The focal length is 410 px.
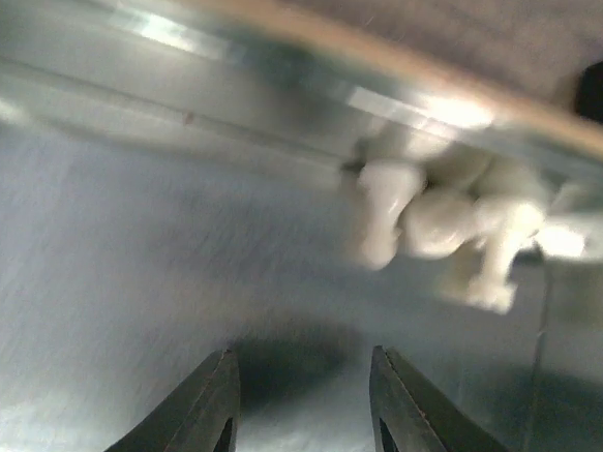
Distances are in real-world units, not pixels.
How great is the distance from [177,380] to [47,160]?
6.0 centimetres

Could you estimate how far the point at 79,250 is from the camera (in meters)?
0.10

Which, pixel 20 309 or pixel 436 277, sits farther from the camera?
pixel 436 277

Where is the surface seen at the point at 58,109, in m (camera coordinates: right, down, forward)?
(-0.058, -0.028, 0.096)

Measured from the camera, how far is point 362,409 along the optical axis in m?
0.11

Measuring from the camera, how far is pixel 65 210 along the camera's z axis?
9.5 centimetres

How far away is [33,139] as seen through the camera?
0.309 ft

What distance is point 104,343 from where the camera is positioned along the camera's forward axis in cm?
9.4

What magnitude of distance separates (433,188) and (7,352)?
108 mm

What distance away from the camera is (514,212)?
9.7 centimetres

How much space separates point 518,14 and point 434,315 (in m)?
0.10

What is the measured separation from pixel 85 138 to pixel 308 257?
0.203ft

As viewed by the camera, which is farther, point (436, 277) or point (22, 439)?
point (436, 277)

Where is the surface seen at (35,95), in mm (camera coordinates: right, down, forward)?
(-63, -31, 95)

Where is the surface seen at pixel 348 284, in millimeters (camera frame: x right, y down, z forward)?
(12, 16, 108)

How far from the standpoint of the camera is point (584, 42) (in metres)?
0.13

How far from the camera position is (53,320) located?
9.3 cm

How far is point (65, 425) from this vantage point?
0.300 feet

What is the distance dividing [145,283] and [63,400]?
3.1 cm

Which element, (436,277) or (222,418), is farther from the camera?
(436,277)
